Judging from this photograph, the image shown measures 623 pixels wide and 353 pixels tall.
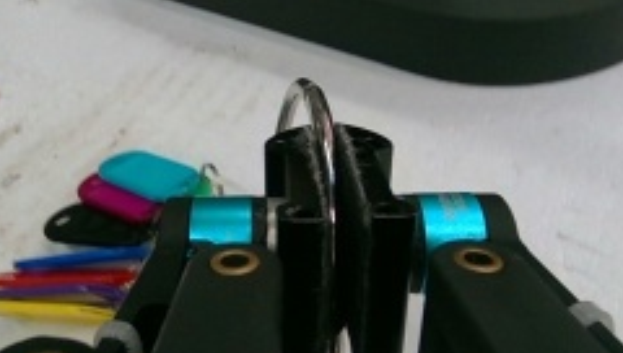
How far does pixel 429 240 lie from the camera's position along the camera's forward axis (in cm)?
8.9

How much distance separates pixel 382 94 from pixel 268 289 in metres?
0.165

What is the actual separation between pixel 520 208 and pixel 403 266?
0.109 meters

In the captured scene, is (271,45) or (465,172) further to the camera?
(271,45)

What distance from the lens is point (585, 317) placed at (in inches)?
2.80

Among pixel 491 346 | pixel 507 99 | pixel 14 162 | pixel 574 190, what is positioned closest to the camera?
pixel 491 346

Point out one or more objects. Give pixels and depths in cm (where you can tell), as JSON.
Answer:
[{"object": "ring", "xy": [307, 105]}, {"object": "tags", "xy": [120, 211], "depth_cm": 19.1}]

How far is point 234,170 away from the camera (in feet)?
0.695

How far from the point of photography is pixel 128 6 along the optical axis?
297 mm

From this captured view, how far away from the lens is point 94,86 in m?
0.258

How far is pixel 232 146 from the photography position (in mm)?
220

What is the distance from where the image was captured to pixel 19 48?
29.0 cm

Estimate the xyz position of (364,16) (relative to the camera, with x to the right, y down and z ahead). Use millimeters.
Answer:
(20, -61, 221)

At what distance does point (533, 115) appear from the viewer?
20.6 cm

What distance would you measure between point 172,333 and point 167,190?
137mm

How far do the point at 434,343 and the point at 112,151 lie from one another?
18.4cm

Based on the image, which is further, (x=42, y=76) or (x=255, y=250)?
(x=42, y=76)

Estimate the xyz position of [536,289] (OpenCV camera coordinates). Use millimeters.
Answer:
(28, 14, 71)
